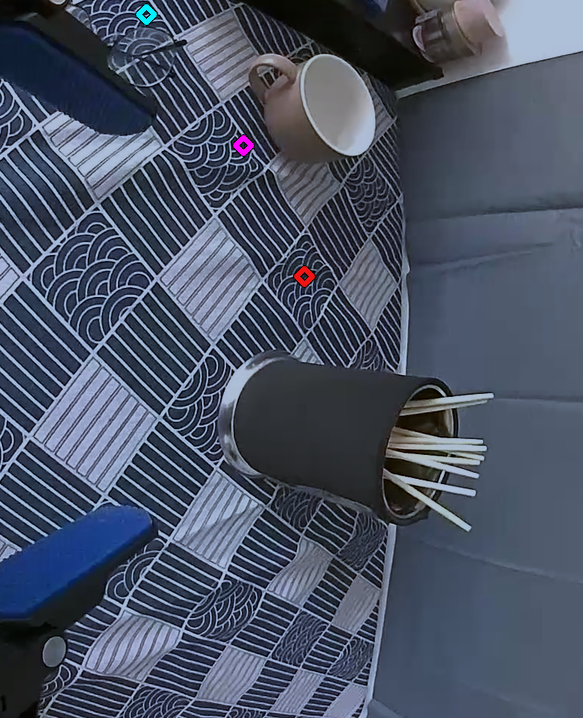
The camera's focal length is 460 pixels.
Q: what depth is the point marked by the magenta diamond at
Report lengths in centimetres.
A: The depth of the point marked by the magenta diamond is 37.7 cm.
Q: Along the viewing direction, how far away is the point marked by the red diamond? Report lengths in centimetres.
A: Measured from the camera, the point marked by the red diamond is 44.6 cm away.
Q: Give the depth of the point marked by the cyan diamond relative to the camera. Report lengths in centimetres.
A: The point marked by the cyan diamond appears at a camera distance of 29.0 cm.
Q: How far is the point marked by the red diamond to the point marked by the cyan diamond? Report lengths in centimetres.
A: The Euclidean distance from the point marked by the red diamond to the point marked by the cyan diamond measures 28.8 cm.
